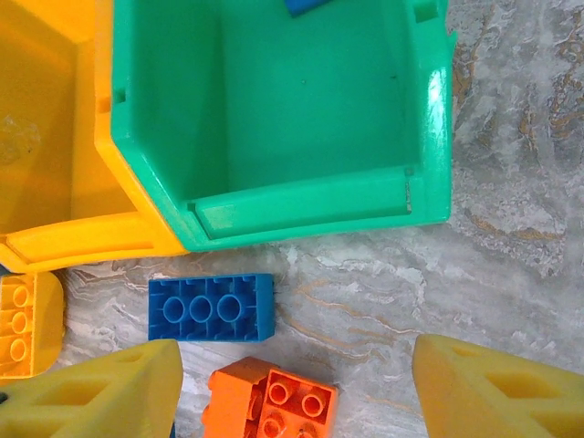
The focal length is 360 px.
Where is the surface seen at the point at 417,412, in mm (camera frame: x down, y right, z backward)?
(88, 56, -161)

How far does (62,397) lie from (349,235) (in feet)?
0.450

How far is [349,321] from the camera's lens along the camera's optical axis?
0.176 metres

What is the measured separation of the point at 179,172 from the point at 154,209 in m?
0.020

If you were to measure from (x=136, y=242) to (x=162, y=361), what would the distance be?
0.360 feet

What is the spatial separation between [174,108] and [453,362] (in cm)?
14.5

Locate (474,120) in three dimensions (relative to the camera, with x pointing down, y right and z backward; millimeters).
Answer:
(-47, 87, -170)

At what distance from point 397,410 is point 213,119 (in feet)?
0.564

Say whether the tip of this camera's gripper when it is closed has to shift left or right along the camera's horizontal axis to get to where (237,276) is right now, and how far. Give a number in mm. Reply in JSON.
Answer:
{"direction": "left", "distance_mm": 28}

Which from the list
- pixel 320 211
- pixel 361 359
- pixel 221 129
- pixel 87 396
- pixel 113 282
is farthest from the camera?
pixel 113 282

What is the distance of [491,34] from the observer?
173 millimetres

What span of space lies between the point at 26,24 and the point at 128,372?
0.259 meters

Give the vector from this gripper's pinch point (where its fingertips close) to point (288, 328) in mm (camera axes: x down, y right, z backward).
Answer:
(22, -3, -92)

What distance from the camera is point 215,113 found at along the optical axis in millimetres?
196

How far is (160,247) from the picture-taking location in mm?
175

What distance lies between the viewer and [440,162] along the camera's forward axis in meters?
0.124

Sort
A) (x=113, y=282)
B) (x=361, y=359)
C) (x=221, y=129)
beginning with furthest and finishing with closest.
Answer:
(x=113, y=282)
(x=221, y=129)
(x=361, y=359)

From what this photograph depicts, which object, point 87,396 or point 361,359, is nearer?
point 87,396

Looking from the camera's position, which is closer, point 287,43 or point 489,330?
point 489,330

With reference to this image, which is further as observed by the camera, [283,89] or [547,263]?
[283,89]

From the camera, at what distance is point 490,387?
6.4cm

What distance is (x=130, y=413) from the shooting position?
0.219ft

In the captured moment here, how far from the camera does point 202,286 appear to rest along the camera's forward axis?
0.605 ft

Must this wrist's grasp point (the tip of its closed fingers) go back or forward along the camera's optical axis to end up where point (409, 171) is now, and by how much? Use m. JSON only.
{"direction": "forward", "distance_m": 0.038}

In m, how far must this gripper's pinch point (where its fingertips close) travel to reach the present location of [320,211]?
0.068

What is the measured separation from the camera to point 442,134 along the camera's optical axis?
0.383ft

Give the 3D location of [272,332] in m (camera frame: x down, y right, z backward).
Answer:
(0.058, -0.011, -0.181)
